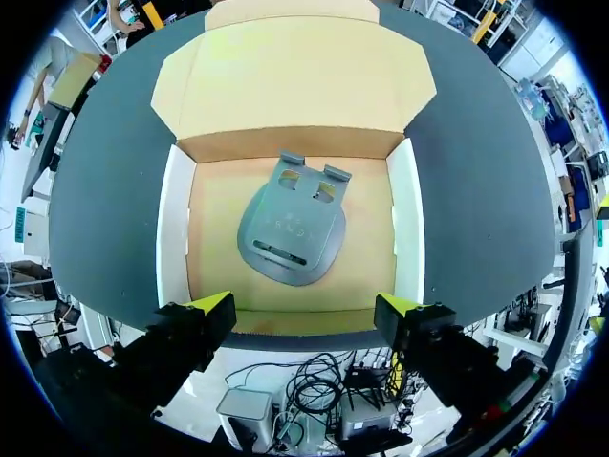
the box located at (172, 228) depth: 143 mm.
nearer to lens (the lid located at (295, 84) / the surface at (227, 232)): The lid located at (295, 84).
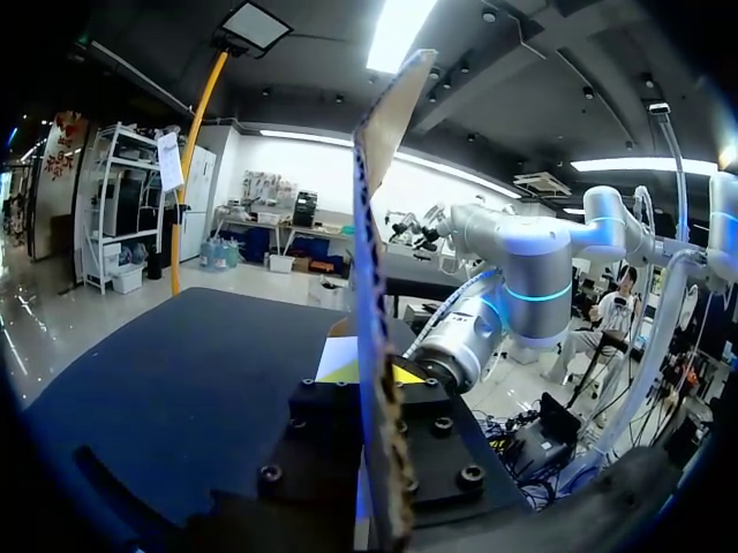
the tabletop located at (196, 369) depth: 294 mm.
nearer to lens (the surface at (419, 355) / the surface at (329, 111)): The surface at (419, 355).
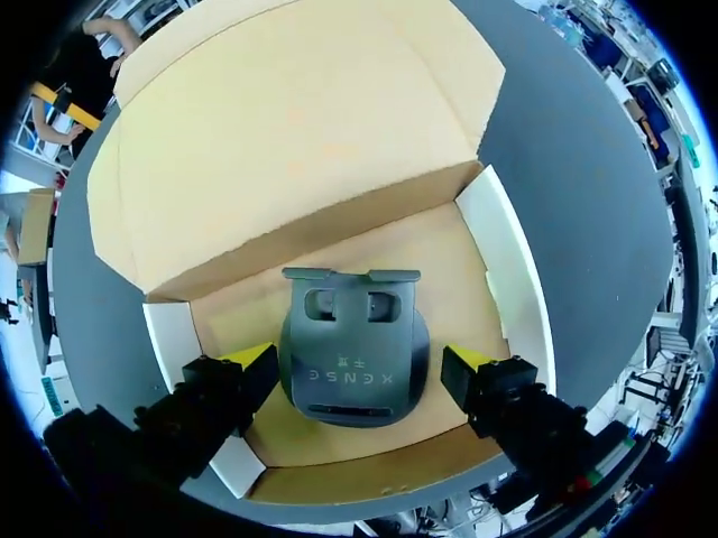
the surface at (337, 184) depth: 85 mm.
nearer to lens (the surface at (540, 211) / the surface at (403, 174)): The surface at (403, 174).
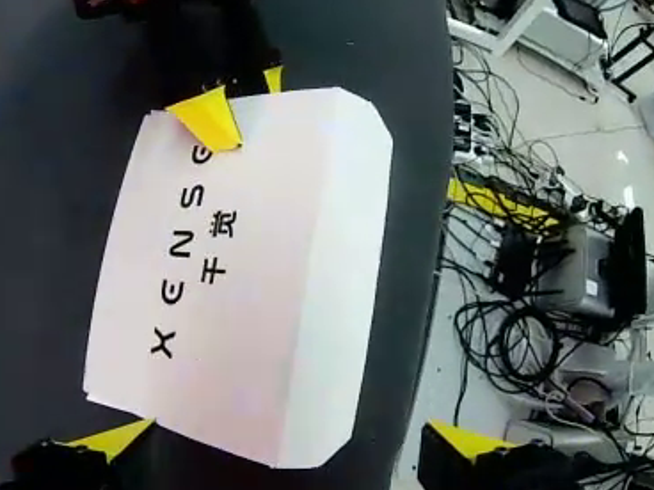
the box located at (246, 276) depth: 172 mm.
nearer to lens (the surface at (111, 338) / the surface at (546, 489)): The surface at (546, 489).
